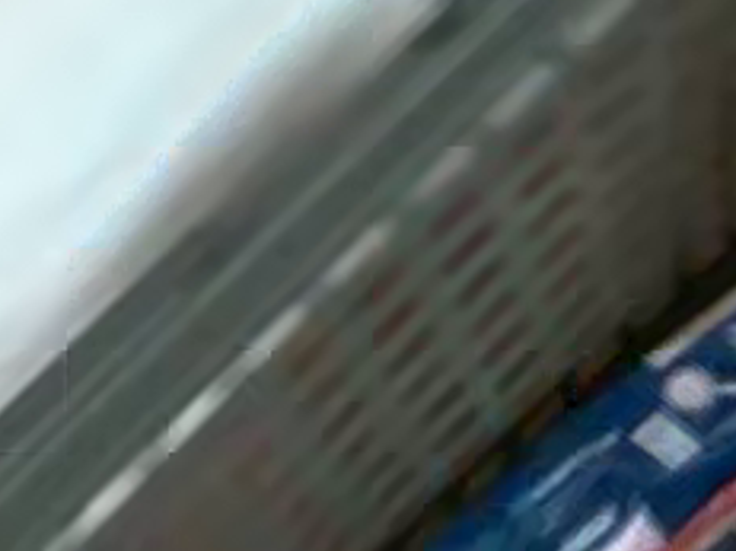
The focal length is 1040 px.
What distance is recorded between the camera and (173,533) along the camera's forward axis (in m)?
0.34

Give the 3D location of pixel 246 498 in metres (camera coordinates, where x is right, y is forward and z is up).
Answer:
(-0.042, 0.356, -0.077)

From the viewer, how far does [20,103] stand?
382 mm

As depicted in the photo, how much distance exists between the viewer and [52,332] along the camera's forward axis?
0.46 metres

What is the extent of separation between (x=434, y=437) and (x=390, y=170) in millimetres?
133

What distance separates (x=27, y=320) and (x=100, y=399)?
6.54 inches

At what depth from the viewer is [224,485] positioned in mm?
345

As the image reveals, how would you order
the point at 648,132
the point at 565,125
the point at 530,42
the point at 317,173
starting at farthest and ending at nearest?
the point at 648,132
the point at 565,125
the point at 530,42
the point at 317,173

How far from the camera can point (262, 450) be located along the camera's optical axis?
1.143 feet

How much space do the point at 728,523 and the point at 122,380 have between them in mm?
254

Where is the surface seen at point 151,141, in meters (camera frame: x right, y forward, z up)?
(-0.094, 0.441, 0.058)

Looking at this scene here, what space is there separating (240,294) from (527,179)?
11.4cm

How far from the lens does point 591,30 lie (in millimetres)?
351

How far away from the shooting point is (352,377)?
359mm

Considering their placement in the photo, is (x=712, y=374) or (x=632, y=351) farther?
(x=632, y=351)

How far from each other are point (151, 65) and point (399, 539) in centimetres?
22.2

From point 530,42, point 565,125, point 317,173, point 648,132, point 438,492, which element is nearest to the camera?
point 317,173

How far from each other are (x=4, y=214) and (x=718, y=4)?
0.27 m

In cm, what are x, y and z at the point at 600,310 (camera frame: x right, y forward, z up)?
(9.2, 44.7, -1.5)

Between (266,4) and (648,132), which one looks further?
(266,4)

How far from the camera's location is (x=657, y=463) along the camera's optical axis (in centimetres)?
41.8

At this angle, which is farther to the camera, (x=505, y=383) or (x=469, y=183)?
(x=505, y=383)

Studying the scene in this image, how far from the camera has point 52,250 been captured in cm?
43.4
